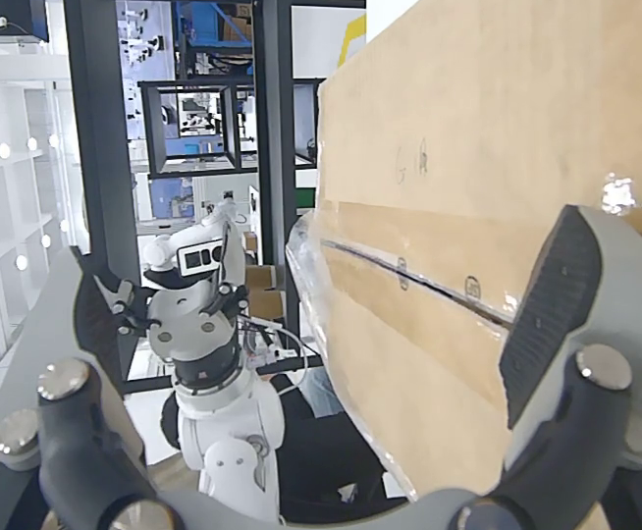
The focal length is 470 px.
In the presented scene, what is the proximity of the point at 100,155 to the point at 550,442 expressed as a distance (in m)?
0.827

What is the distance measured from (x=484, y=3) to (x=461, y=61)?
0.070 feet

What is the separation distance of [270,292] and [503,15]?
882 millimetres

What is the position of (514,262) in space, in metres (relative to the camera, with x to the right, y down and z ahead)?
(0.057, 0.001, 0.141)

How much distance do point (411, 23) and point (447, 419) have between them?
0.534 feet

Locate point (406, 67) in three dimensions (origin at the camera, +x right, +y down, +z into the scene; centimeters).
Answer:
(3.6, -8.3, 19.6)

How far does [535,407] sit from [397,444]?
179 millimetres

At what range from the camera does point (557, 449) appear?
6.7cm

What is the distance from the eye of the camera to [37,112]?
4.970m

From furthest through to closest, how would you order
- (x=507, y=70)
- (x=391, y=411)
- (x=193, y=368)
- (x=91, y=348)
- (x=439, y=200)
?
(x=193, y=368), (x=391, y=411), (x=439, y=200), (x=507, y=70), (x=91, y=348)

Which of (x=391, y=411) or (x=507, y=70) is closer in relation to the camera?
(x=507, y=70)

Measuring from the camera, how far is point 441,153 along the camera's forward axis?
0.580 ft

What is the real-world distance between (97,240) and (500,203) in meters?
0.757

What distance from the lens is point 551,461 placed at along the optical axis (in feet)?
0.218

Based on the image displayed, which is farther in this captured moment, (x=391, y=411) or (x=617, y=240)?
(x=391, y=411)

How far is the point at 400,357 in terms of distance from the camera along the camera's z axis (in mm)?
231

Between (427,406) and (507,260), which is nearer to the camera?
(507,260)

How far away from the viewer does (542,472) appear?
0.066 m

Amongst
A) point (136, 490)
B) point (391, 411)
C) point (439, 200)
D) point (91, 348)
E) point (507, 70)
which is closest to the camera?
point (136, 490)

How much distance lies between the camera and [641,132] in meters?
0.090

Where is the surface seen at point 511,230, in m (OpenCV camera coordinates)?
(0.056, -0.009, 0.140)

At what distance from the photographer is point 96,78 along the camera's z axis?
2.465 ft

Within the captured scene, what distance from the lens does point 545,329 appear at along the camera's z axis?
0.285 ft
